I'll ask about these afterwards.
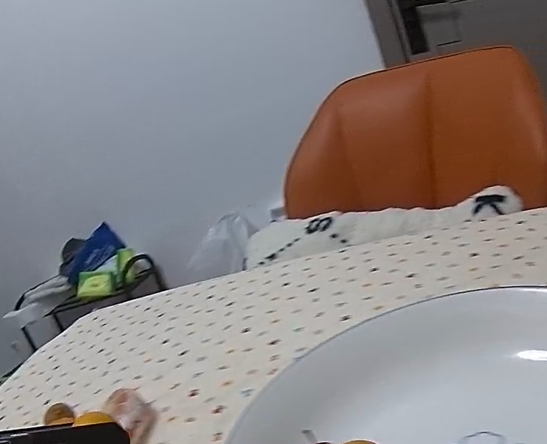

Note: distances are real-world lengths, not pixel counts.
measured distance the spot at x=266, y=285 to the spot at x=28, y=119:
74.5 inches
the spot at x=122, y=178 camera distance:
80.3 inches
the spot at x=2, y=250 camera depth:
91.8 inches
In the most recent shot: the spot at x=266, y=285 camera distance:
21.3 inches
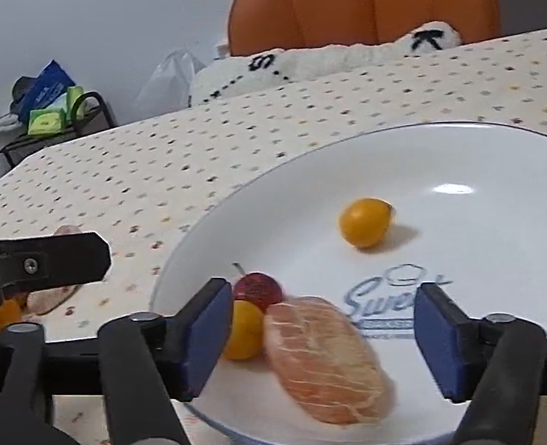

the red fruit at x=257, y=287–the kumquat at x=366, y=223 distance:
2.5 inches
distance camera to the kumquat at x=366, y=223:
10.7 inches
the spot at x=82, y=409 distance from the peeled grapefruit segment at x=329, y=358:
5.3 inches
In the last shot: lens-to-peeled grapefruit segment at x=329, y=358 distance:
8.0 inches
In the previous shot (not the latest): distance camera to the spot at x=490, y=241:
17.9 inches
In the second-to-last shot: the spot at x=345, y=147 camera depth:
36.3 inches
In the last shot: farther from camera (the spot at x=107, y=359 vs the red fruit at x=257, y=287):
the red fruit at x=257, y=287
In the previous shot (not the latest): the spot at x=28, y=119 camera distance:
82.0 inches
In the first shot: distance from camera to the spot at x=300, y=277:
20.8 inches
